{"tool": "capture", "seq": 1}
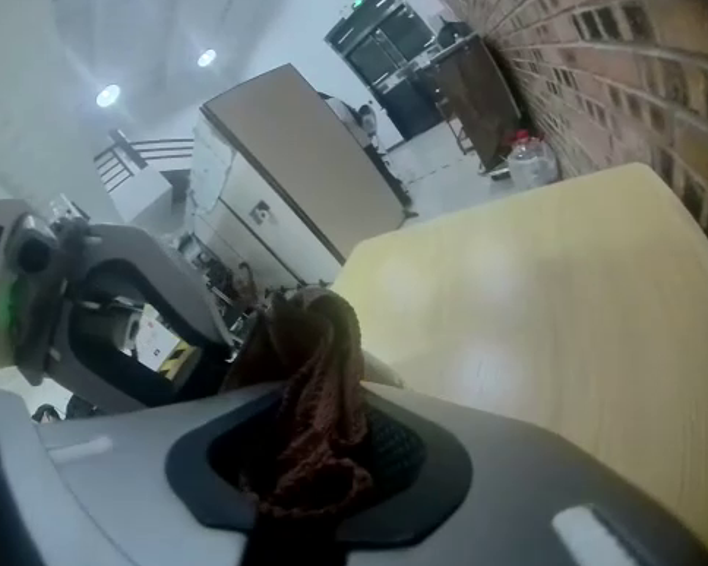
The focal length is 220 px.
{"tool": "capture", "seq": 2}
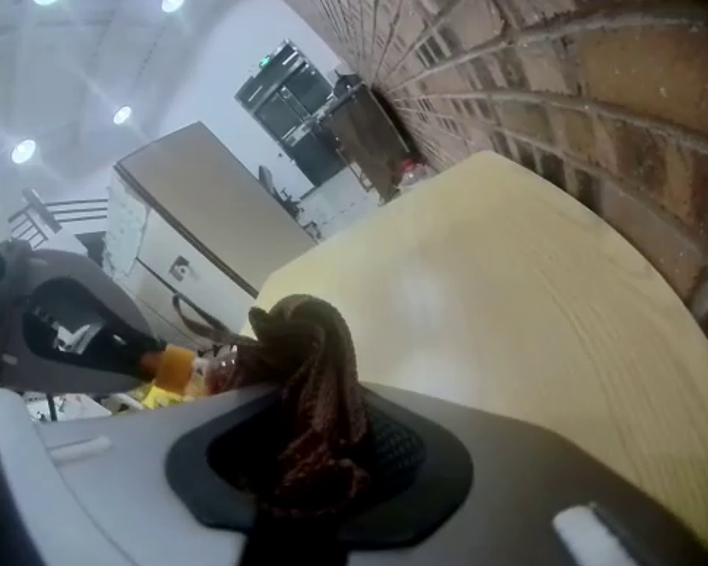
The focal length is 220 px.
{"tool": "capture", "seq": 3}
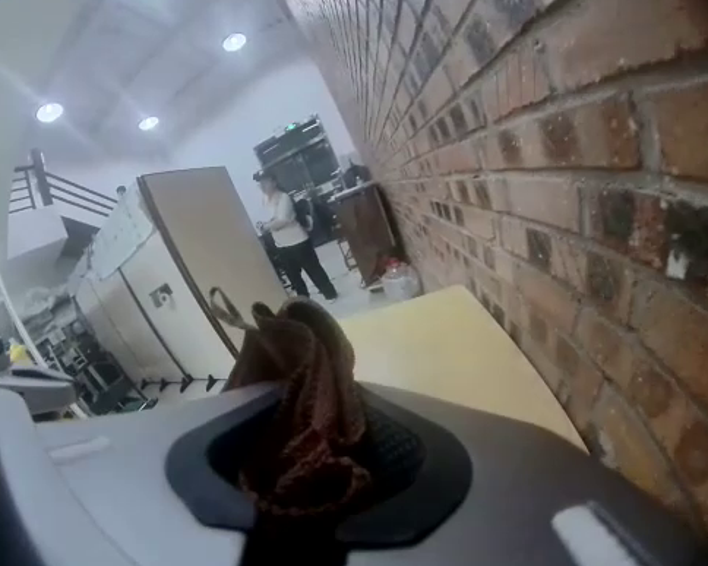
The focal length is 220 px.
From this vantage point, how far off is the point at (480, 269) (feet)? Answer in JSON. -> {"answer_ft": 1.5}
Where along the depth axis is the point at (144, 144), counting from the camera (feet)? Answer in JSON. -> {"answer_ft": 10.5}
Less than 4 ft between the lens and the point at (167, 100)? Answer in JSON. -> {"answer": false}
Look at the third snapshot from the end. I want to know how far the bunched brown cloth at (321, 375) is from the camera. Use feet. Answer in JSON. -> {"answer_ft": 0.3}
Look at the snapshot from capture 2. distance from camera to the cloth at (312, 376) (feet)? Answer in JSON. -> {"answer_ft": 0.3}
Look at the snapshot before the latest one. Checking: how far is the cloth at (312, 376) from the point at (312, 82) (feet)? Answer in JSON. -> {"answer_ft": 18.1}
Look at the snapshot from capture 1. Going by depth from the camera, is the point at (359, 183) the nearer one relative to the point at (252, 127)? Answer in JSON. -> {"answer": false}
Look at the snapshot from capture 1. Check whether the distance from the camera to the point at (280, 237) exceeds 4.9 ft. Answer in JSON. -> {"answer": true}
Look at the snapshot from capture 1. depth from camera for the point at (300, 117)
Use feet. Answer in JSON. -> {"answer_ft": 4.7}
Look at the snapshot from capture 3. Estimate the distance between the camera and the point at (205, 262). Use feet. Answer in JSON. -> {"answer_ft": 4.8}
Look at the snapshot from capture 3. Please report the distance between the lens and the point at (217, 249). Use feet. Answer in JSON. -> {"answer_ft": 5.2}
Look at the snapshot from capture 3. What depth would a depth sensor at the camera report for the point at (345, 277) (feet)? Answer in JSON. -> {"answer_ft": 10.3}
